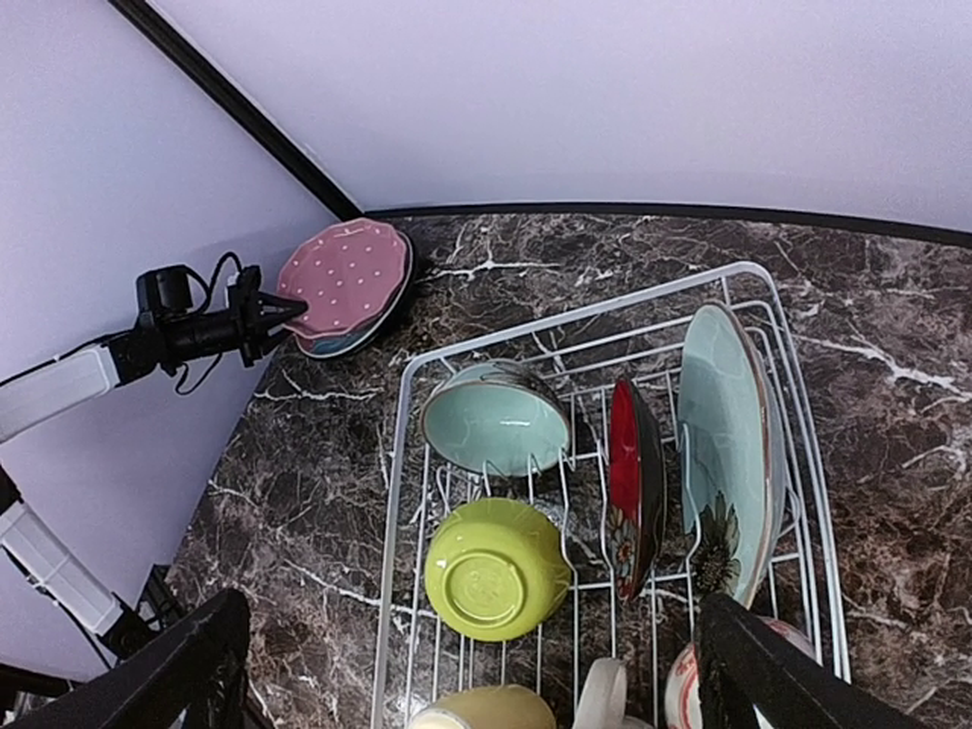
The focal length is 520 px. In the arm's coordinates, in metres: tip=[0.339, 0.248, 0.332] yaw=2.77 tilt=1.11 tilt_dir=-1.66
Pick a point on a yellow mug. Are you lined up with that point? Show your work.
Yellow mug: at (511, 706)
Spot straight below the gripper: (690, 644)
Gap right in the picture ≈ -0.109 m
Gap up in the picture ≈ -0.033 m
Picture right, in the arm's axes = (cos(yaw), sin(yaw)) = (cos(2.77), sin(2.77)) = (-0.932, 0.363)
Picture up, in the arm's axes = (-sin(yaw), cos(yaw)) = (-0.363, -0.932)
Move = gap right × picture right + gap up × picture up = -0.109 × (-0.932, 0.363) + (-0.033) × (-0.363, -0.932) = (0.114, -0.009) m
New position = tip + move = (0.339, 0.248) + (0.114, -0.009) = (0.453, 0.239) m
Distance to move = √(0.114² + (-0.009)²) = 0.114 m
Lined up (within 0.02 m)? 0.114 ≥ 0.02, so no
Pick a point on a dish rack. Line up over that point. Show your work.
Dish rack: at (629, 334)
Spot straight below the gripper: (690, 644)
Gap right in the picture ≈ -0.008 m
Gap up in the picture ≈ 0.283 m
Picture right, in the arm's axes = (cos(yaw), sin(yaw)) = (cos(2.77), sin(2.77)) = (-0.932, 0.363)
Picture up, in the arm's axes = (-sin(yaw), cos(yaw)) = (-0.363, -0.932)
Move = gap right × picture right + gap up × picture up = -0.008 × (-0.932, 0.363) + 0.283 × (-0.363, -0.932) = (-0.095, -0.267) m
New position = tip + move = (0.339, 0.248) + (-0.095, -0.267) = (0.244, -0.019) m
Distance to move = √((-0.095)² + (-0.267)²) = 0.283 m
Already lined up (within 0.02 m)? 0.283 ≥ 0.02, so no
